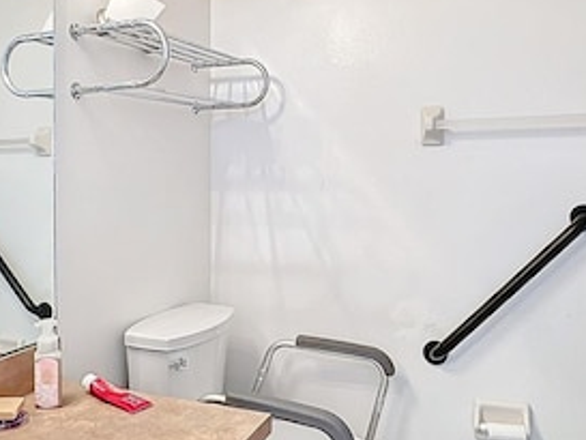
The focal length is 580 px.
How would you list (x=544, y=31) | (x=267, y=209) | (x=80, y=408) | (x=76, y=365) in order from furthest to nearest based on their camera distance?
(x=267, y=209) → (x=544, y=31) → (x=76, y=365) → (x=80, y=408)

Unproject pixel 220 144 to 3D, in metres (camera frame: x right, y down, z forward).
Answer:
(-0.27, -0.28, 2.05)

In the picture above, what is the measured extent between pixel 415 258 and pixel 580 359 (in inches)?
20.7

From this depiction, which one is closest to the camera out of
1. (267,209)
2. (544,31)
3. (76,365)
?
(76,365)

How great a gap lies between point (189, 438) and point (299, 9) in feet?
4.69

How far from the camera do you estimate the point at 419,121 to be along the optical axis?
71.9 inches

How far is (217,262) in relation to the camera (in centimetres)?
209

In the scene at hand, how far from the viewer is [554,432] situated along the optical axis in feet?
5.87

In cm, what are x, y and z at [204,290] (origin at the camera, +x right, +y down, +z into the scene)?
(-32, 24, 205)

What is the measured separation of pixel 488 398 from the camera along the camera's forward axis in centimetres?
184

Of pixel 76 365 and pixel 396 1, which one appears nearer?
pixel 76 365

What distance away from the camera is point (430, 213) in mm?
1845

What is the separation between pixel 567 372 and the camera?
5.79 ft

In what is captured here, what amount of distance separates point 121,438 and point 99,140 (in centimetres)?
78

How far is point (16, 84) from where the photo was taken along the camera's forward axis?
1.20m

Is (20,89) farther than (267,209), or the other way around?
(267,209)

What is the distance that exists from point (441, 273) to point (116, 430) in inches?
44.2

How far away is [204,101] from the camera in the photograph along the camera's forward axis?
6.15 feet

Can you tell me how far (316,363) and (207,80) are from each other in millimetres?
1055

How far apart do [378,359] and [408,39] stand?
993 millimetres

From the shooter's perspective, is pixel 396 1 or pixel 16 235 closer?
pixel 16 235

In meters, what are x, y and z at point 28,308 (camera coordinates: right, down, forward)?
(-0.59, 0.19, 1.26)

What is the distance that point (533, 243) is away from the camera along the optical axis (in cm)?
176
